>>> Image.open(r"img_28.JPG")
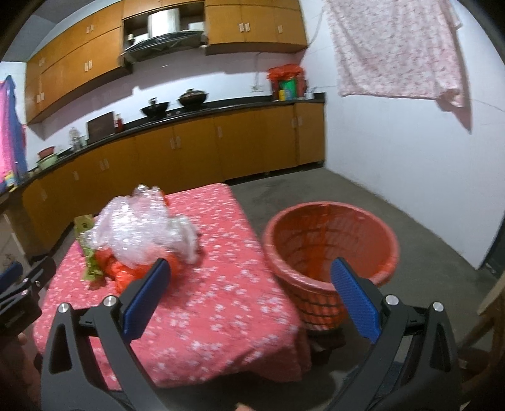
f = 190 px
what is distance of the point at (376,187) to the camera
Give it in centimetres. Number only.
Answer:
139.7
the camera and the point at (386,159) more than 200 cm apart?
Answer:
no
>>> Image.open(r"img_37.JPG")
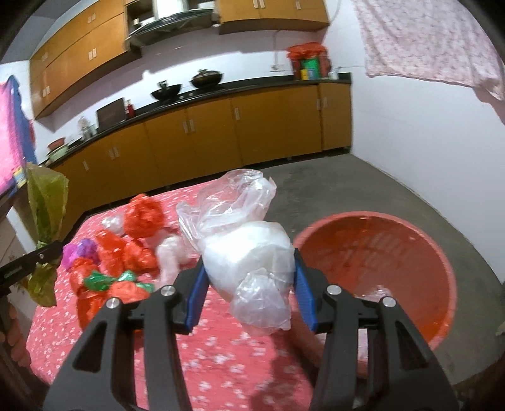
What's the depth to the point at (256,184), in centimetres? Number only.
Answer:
14.8
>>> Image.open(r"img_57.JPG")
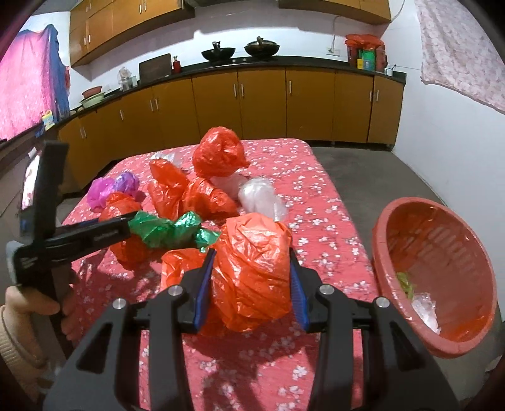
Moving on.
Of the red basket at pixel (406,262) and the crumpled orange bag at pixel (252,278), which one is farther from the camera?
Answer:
red basket
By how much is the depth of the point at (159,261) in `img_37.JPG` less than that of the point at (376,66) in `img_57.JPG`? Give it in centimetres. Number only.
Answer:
101.7
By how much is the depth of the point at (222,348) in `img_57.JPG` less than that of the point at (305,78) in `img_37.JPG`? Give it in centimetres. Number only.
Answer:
145.1
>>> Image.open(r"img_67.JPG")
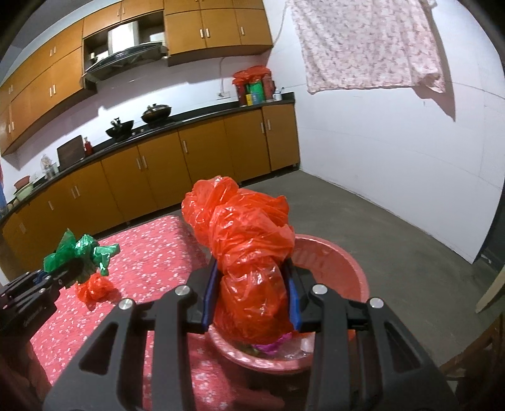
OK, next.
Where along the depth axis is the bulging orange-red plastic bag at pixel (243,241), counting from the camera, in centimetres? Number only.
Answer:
9.5
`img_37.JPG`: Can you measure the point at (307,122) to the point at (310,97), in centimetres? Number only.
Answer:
23.5
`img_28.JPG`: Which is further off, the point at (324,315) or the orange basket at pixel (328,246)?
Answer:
orange basket at pixel (328,246)
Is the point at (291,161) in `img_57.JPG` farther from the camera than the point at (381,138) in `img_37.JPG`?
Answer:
no
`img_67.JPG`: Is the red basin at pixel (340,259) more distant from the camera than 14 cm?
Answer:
yes
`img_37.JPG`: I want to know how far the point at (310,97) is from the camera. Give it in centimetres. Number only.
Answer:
145.1
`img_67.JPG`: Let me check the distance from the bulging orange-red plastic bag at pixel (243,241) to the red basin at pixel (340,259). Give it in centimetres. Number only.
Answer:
28.9
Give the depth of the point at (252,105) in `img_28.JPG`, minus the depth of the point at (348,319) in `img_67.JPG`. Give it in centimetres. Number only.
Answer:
154.0
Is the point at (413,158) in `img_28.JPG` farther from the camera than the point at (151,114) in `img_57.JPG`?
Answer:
no
